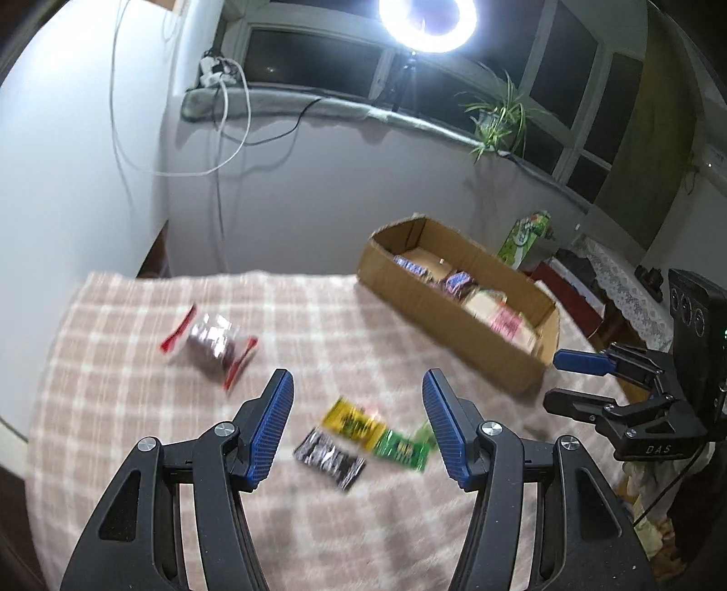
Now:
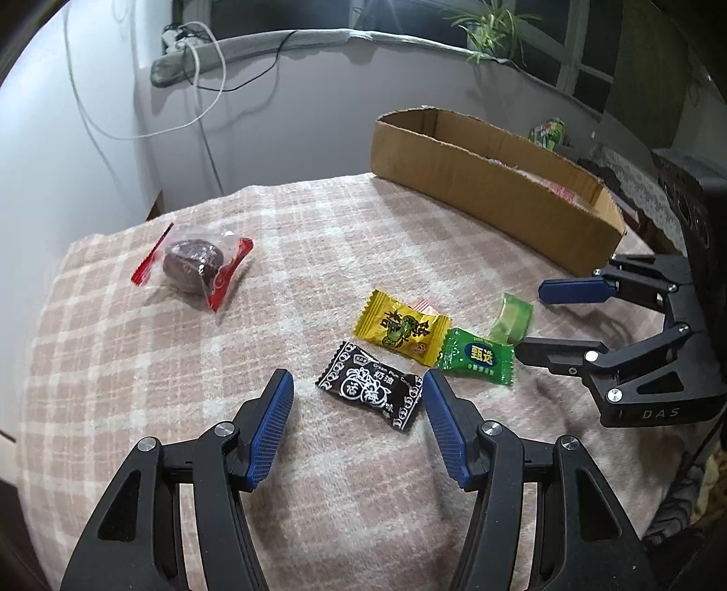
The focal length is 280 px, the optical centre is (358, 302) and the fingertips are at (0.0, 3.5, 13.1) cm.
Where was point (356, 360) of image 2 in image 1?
[321, 440]
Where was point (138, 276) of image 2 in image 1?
[166, 345]
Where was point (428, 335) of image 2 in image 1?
[370, 433]
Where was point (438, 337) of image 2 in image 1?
[376, 435]
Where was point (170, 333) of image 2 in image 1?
[189, 395]
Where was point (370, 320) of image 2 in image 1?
[334, 415]
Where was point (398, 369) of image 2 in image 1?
[347, 452]
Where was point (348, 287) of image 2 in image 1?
[322, 387]
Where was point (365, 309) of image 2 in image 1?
[332, 407]
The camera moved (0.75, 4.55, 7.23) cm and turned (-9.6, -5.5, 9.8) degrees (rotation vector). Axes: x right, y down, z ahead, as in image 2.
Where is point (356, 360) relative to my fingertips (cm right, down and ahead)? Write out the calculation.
Match in image 1: (321, 440)
Lens distortion: too large to triangulate
Depth by eye ≈ 13.4 cm
Right of the camera = (x − centre x) × depth ÷ focal length = (356 − 358) × 13.4 ÷ 280 = -0.1 cm
Down from the camera = (y − centre y) × depth ÷ focal length = (360 − 302) × 13.4 ÷ 280 = 2.8 cm
Offset = (right, down, depth) − fingertips = (-0.1, 2.8, 13.4) − (0.0, 3.5, 13.1) = (-0.1, -0.7, 0.3) cm
If I closed now, would that point be between the fingertips? maybe
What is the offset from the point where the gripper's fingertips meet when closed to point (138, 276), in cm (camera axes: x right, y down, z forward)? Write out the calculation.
Match in image 1: (166, 345)
Lens distortion: too large to triangulate
Depth by eye ≈ 14.1 cm
Right of the camera ≈ -14.4 cm
Down from the camera ≈ -1.7 cm
Offset = (right, down, depth) − fingertips = (-14.4, -1.7, 14.1) − (0.0, 3.5, 13.1) = (-14.4, -5.2, 1.0) cm
If I closed now, would that point be between the fingertips? no
